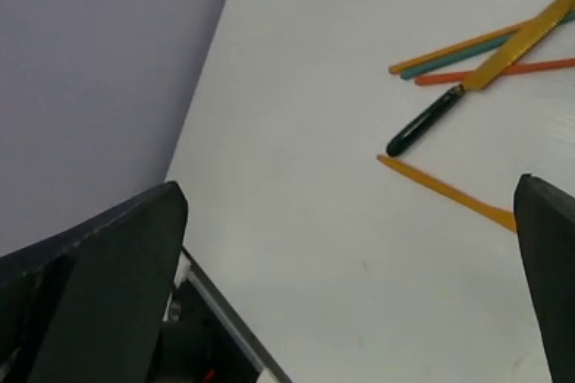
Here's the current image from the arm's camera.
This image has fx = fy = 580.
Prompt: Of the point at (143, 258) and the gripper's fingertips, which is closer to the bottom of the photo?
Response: The point at (143, 258) is nearer the bottom of the photo than the gripper's fingertips.

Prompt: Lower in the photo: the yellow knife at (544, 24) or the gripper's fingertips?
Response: In the photo, the gripper's fingertips appear lower than the yellow knife at (544, 24).

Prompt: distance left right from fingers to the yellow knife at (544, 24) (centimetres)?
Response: 12.1 cm to the right to line up with the yellow knife at (544, 24).

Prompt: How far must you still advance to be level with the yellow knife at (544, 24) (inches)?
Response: 8.2 in along the approach axis.

